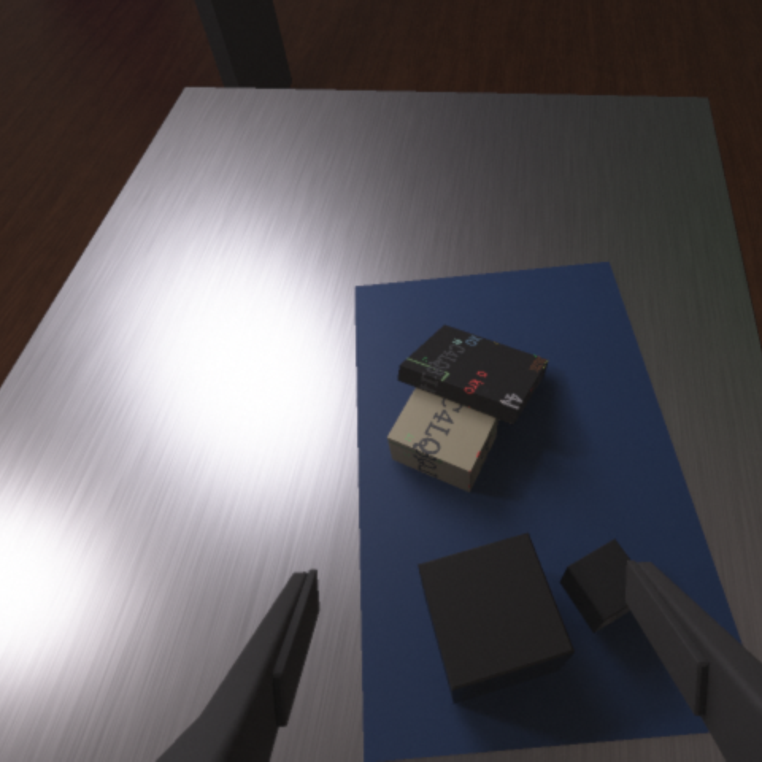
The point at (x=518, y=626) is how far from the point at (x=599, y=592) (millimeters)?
56 mm
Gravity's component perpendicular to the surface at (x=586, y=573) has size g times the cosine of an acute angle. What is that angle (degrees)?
1°
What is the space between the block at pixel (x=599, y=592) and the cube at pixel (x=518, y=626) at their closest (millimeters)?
18 mm
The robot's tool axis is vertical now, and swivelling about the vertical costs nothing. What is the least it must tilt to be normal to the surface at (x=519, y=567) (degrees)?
0°
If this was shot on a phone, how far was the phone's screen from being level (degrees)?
34°
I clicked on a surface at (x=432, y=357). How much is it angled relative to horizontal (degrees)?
27°
